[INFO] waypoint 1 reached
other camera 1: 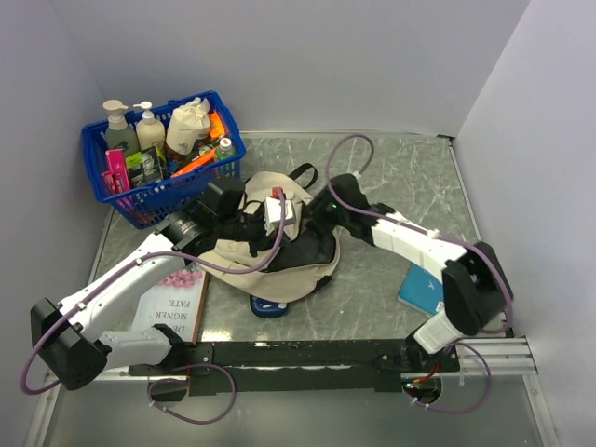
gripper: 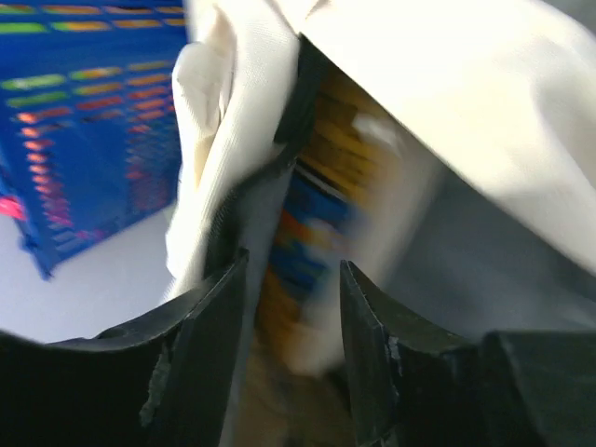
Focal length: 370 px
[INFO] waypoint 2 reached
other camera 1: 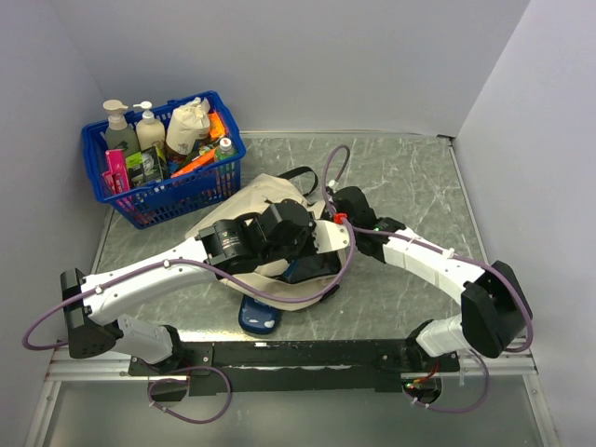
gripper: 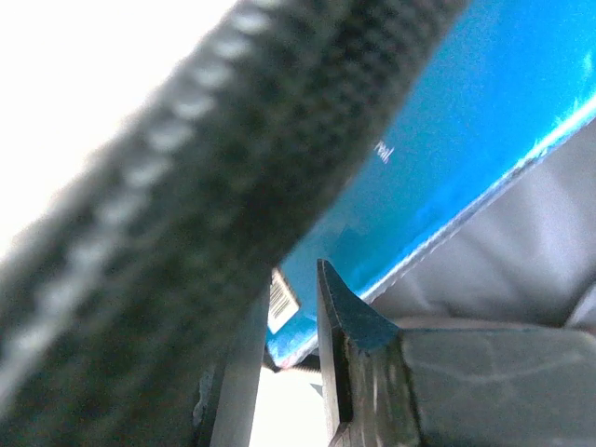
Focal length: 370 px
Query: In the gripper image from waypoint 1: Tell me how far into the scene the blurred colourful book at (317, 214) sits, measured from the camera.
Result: Roughly 207 mm.
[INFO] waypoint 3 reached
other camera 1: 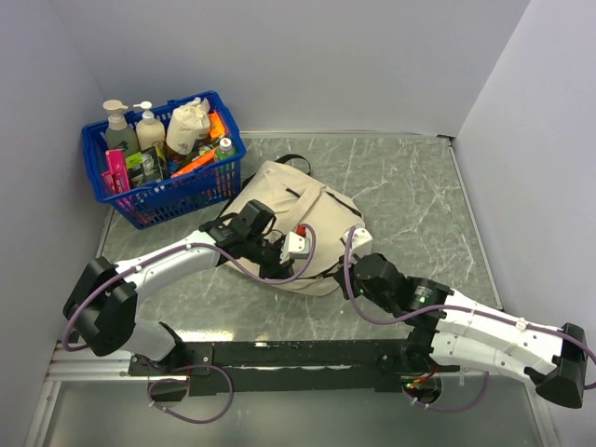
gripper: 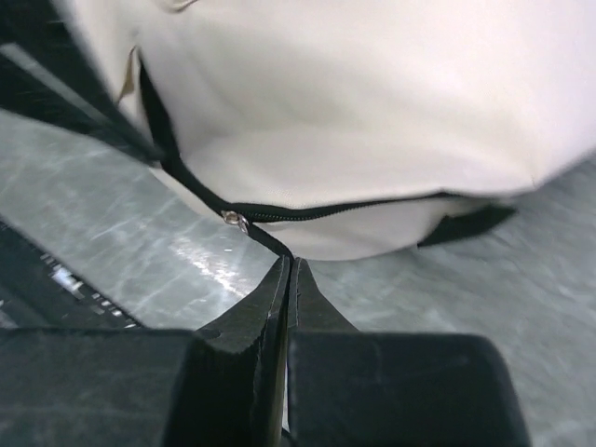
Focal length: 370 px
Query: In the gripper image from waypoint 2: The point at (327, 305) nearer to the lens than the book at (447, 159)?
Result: Yes.
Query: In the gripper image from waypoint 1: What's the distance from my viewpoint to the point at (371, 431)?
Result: Roughly 74 mm.
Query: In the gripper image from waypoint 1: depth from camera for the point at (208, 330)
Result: Roughly 91 mm.
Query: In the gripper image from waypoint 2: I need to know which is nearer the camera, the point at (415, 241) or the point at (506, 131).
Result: The point at (506, 131).
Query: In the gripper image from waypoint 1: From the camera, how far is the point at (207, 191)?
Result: Roughly 155 mm.
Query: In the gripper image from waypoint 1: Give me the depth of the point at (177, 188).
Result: Roughly 559 mm.
